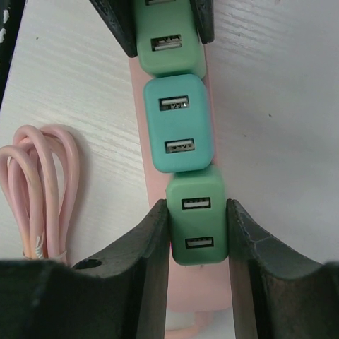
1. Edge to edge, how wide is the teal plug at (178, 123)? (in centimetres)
About 2.5 centimetres.
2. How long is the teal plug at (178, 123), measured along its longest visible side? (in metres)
Probably 0.039 metres.
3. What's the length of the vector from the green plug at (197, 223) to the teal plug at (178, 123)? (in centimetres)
My estimate is 4.2 centimetres.
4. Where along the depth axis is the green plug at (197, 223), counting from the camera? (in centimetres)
13.1 centimetres from the camera.
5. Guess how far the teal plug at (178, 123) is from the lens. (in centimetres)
Around 12.5 centimetres.
